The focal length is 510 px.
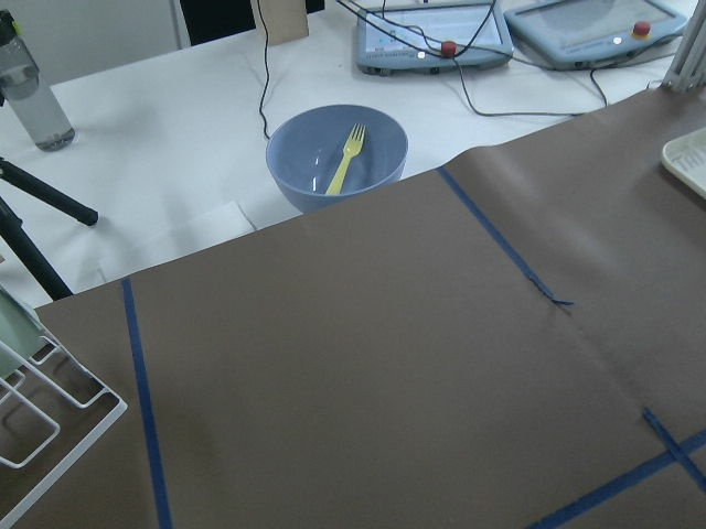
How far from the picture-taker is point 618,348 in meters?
0.48

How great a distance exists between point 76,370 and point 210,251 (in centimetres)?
18.1

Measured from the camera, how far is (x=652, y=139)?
2.168 ft

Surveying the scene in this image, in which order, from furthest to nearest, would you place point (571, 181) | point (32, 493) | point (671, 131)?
point (671, 131)
point (571, 181)
point (32, 493)

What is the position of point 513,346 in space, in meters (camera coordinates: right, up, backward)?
(0.152, -0.075, -0.489)

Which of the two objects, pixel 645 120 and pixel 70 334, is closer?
pixel 70 334

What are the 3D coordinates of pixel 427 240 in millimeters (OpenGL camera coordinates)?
(83, 30, -578)

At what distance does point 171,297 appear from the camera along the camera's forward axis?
1.798 feet

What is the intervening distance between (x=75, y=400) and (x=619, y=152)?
26.44 inches

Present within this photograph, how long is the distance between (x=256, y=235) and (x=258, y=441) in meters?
0.24

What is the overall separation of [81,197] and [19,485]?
1.655ft

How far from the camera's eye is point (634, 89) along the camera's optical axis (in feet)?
2.94

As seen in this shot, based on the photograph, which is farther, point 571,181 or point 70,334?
point 571,181

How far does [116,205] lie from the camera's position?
31.29 inches

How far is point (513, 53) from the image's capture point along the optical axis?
0.99 metres

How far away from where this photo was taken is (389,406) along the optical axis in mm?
460

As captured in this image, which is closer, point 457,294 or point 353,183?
point 457,294

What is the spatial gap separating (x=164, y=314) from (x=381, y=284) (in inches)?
8.97

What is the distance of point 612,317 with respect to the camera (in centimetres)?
50.3

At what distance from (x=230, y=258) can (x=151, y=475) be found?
0.780ft

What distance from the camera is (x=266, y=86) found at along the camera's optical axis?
3.192 feet

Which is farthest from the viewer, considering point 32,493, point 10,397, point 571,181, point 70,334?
point 571,181

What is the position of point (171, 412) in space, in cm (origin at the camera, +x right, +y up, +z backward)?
(-16.6, -13.2, -46.7)
